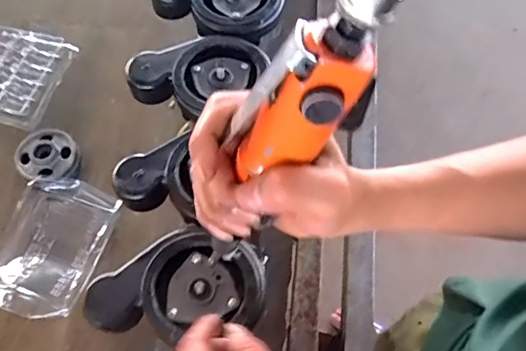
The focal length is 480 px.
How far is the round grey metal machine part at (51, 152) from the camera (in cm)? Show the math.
Opposite edges: (14, 157), (81, 157)
Real span ≈ 10.1 cm
Span in pixels = 81 - 14 = 67 px
Depth = focal length × real span / span in pixels = 480 × 10.1 / 67 = 72.4 cm
